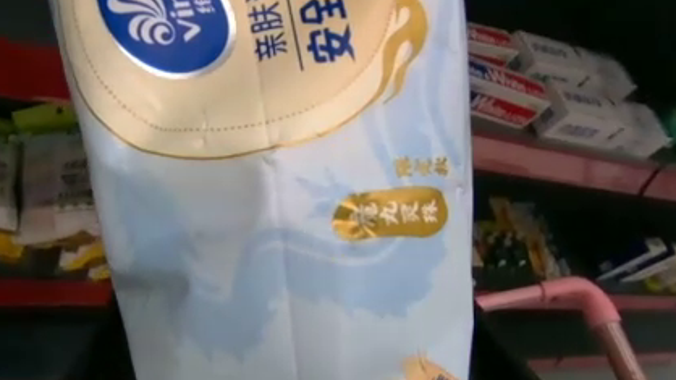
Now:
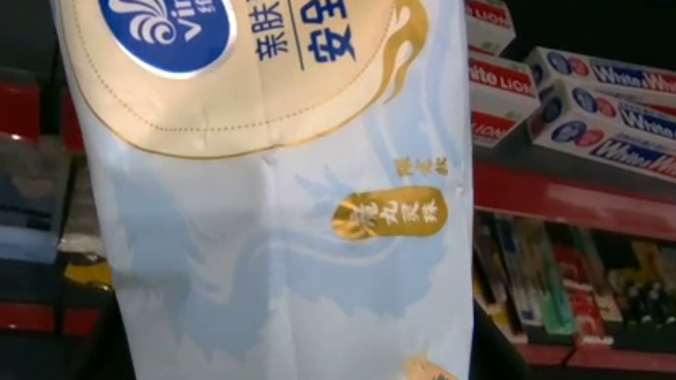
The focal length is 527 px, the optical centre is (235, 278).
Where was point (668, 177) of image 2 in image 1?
[487, 113]
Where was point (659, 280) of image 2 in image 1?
[511, 229]
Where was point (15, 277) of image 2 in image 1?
out of view
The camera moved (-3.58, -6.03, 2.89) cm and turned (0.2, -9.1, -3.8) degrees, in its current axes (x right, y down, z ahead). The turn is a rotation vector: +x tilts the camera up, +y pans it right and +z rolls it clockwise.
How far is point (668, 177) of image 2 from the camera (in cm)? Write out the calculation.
Same point in image 1: (487, 113)
Lens distortion: too large to triangulate
Depth ≈ 48.6 cm
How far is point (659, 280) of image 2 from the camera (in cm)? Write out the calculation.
Same point in image 1: (511, 229)
Lens distortion: small
With the camera's turn undone = (511, 229) rotated by (-0.2, 9.1, 3.8) degrees = (631, 249)
Shift in y = 249 - 280 = -31 px
Pixels from centre = 249 - 278 = -29 px
Depth = (focal length * move down - pixels from centre * move ahead) / shift = (527 * (-6.03) - (-29) * 2.89) / (-31) = (-3177.81 - (-83.81)) / (-31) = -3094 / (-31) = 99.8 cm
